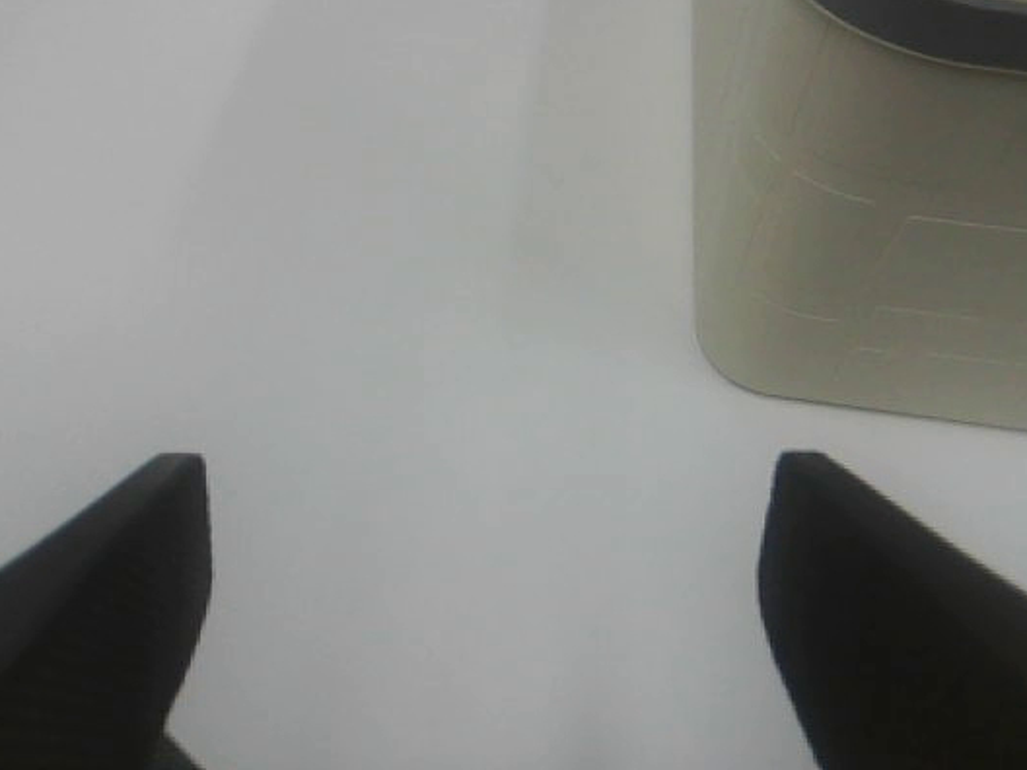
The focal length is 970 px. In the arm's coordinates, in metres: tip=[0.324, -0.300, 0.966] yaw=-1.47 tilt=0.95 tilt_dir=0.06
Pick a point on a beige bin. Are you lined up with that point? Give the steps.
Beige bin: at (878, 228)
Where the gripper would land, going straight down: below the image
Error right in the image ≈ 0.143 m
Error up in the image ≈ 0.151 m
Image right, in the arm's axes = (cos(yaw), sin(yaw)) = (cos(-1.47), sin(-1.47)) = (0.101, -0.995)
Image up, in the arm's axes = (-sin(yaw), cos(yaw)) = (0.995, 0.101)
Move = error right * image right + error up * image up = 0.143 * (0.101, -0.995) + 0.151 * (0.995, 0.101) = (0.165, -0.127) m
Goal = tip + move = (0.324, -0.300) + (0.165, -0.127) = (0.489, -0.427) m
Distance to move = sqrt(0.165^2 + (-0.127)^2) = 0.208 m
Lined up (within 0.02 m)? 0.208 >= 0.02, so no
